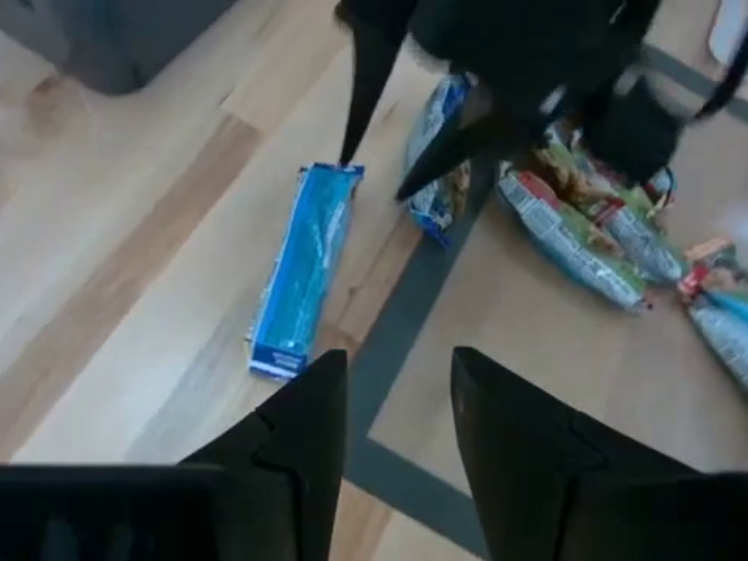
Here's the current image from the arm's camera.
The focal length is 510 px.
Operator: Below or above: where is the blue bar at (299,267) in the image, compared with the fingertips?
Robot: above
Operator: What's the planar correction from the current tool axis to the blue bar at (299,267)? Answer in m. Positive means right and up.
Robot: (-0.042, -0.029)
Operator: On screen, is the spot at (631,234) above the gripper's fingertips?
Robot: yes
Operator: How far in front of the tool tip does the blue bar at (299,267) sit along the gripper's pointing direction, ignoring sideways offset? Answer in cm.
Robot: 16.5
